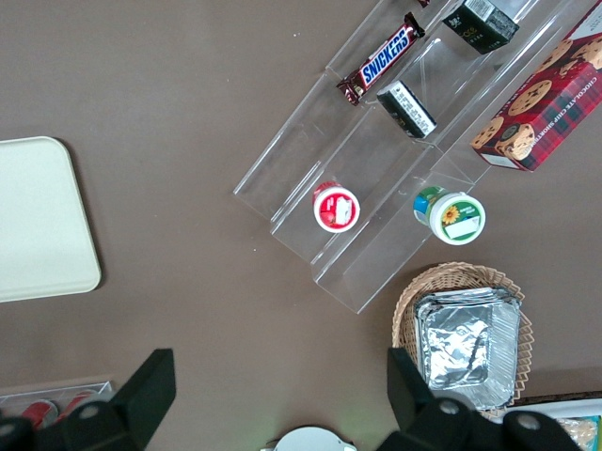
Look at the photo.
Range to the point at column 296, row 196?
58.2 cm or so.
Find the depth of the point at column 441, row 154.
Roughly 51.9 cm from the viewpoint.
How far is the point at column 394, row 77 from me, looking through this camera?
It's 53.2 cm away.
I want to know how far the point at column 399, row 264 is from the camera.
I'd say 53.7 cm.
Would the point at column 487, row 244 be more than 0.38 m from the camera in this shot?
yes
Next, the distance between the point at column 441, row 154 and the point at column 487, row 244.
Just about 20.2 cm.
